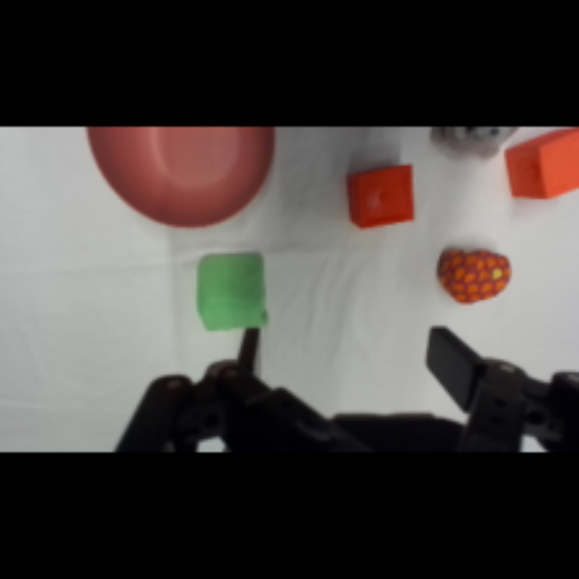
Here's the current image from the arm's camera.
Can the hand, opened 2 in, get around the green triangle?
No
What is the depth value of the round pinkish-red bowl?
Roughly 14.0 in
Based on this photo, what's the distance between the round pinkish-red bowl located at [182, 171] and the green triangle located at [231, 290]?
Roughly 5.8 in
